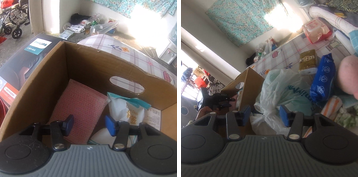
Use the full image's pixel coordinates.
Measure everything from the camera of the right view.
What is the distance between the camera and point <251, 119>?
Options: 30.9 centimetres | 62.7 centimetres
30.9 centimetres

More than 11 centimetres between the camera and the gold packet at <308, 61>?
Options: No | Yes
Yes

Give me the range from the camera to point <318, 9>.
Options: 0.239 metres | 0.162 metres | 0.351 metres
0.351 metres

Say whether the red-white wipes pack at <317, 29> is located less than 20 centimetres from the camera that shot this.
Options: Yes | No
No

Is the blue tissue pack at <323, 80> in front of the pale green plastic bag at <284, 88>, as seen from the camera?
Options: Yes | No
Yes

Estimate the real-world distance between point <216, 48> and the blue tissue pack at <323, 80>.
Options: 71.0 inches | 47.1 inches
71.0 inches

